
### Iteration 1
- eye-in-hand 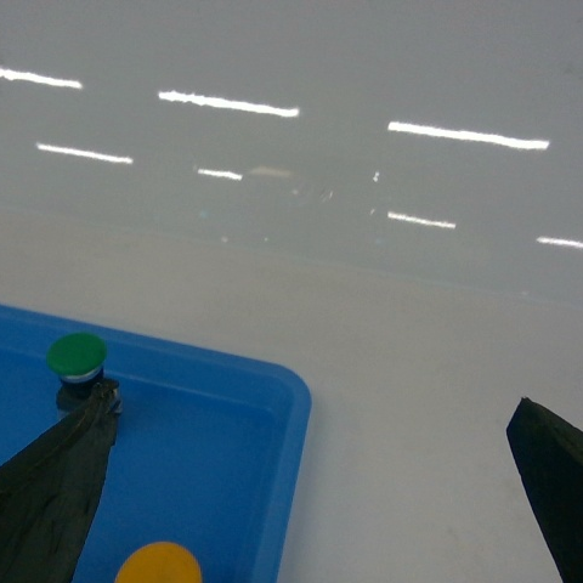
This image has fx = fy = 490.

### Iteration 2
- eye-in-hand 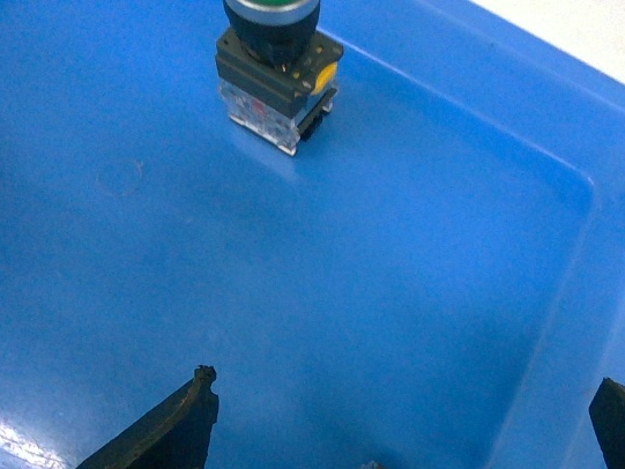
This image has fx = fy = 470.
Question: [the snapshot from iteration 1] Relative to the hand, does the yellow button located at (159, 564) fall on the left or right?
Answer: Left

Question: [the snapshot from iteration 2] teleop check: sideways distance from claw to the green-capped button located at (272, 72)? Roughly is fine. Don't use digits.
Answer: Left four centimetres

